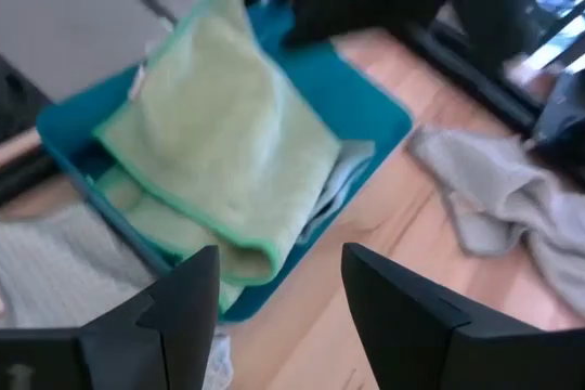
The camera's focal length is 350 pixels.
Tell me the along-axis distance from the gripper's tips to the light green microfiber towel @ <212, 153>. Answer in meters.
around 0.147 m

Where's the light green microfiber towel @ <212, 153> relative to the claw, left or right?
left

